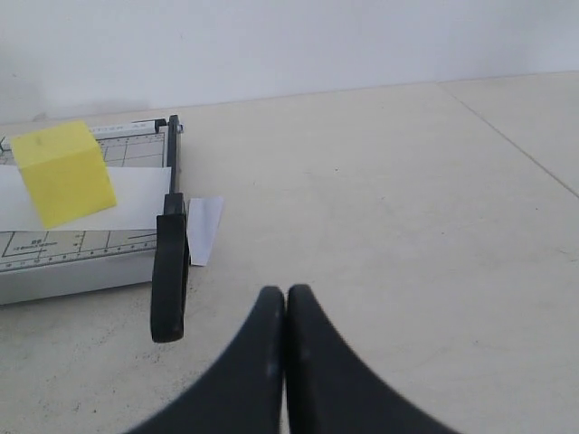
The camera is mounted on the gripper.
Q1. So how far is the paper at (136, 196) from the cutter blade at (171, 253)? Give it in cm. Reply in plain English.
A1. About 12.8 cm apart.

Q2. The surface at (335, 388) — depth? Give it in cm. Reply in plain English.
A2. Roughly 7.2 cm.

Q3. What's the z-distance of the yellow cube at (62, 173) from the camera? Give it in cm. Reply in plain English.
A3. Maybe 35.7 cm.

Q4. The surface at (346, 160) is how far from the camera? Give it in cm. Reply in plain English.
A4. It's roughly 51.1 cm from the lens.

